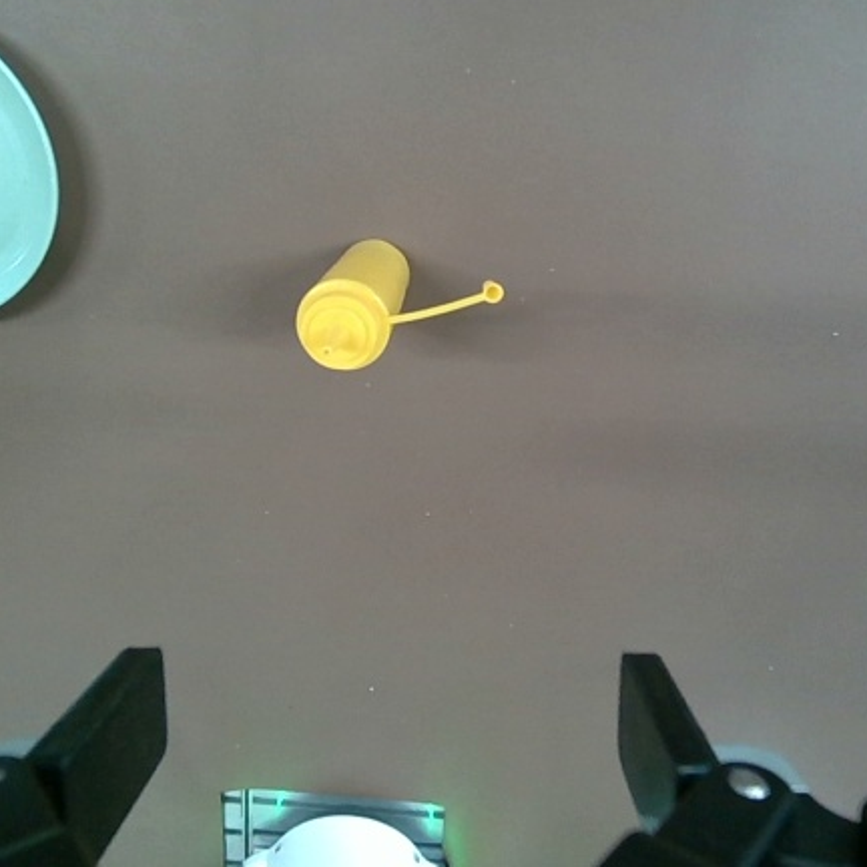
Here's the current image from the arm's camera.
how far do I still have to push forward to be even with the yellow squeeze bottle at pixel (x=350, y=314)
In cm, please. Number only.

22.7

in the cam frame, jaws up or down toward the yellow squeeze bottle at pixel (x=350, y=314)

up

What's the sideways correction so the jaws line up with the yellow squeeze bottle at pixel (x=350, y=314), in cm?

3.6 left

